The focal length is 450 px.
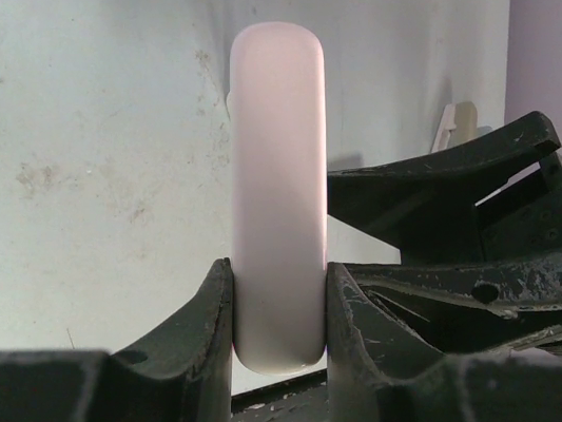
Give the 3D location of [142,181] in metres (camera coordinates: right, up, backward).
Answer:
(-0.095, 0.020, -0.316)

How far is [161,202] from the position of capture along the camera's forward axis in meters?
0.326

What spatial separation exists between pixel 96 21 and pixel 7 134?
9.1 centimetres

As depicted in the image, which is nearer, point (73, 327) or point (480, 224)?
point (480, 224)

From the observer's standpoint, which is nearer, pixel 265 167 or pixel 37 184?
pixel 265 167

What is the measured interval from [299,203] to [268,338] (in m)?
0.039

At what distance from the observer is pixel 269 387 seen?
1.336 ft

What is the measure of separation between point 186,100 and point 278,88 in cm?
22.1

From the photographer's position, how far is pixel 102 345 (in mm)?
300

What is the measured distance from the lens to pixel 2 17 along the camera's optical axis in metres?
0.254

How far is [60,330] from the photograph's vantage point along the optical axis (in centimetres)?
28.2

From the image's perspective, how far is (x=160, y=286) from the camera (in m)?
0.328

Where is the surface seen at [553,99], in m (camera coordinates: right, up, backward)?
(0.473, 0.193, -0.770)

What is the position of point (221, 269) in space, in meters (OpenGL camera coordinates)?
(-0.016, -0.016, -0.128)

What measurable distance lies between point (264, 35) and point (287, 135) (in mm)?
30

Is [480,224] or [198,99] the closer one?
[480,224]

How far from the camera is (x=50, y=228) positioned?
0.905 ft

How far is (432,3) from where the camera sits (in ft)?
1.898

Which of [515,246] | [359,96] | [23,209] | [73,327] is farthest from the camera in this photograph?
[359,96]

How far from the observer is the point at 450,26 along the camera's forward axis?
2.015 ft

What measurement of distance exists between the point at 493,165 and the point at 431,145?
1.341ft

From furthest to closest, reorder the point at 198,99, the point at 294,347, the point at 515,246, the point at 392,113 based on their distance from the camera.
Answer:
the point at 392,113
the point at 198,99
the point at 515,246
the point at 294,347

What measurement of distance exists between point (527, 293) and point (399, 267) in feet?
0.154
